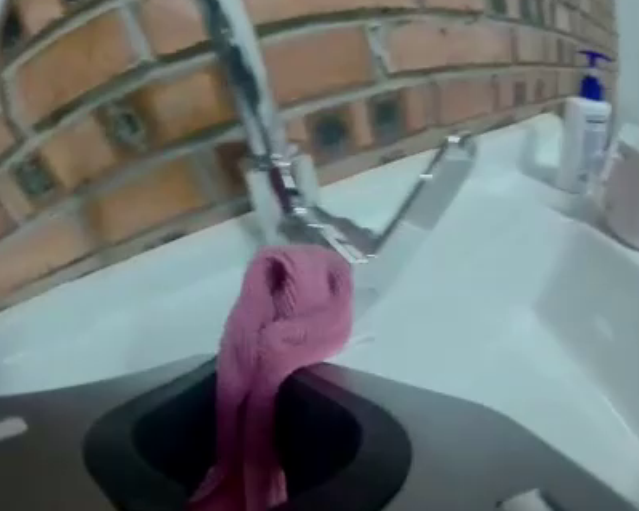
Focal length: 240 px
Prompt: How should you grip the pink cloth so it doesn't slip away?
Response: Pinch a thick fold firmly.

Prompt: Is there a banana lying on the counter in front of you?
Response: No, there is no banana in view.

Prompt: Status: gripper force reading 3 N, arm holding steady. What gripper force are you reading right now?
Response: The gripper force is reading 3 N.

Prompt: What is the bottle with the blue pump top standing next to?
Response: The tiled wall, by the basin.

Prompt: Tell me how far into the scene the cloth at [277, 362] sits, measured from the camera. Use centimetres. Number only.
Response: 8.1

